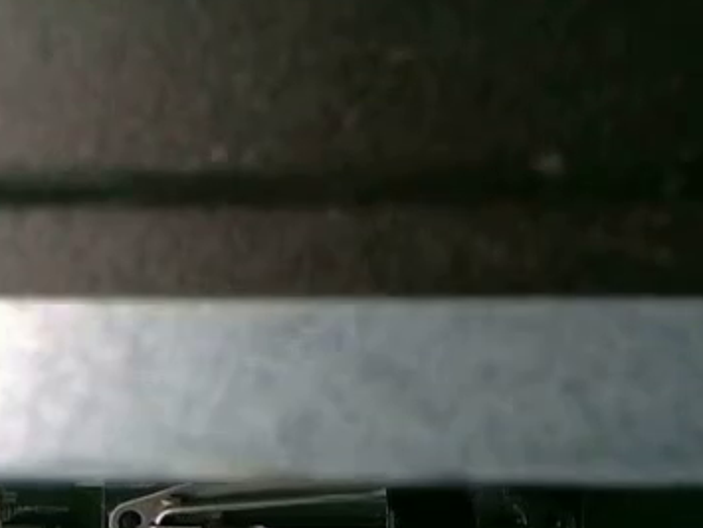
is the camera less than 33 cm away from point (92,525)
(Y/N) Y
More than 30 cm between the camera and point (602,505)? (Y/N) N
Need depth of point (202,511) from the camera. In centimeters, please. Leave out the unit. 17.7
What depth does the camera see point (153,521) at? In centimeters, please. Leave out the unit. 17.8
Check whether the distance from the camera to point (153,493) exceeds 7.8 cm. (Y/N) Y
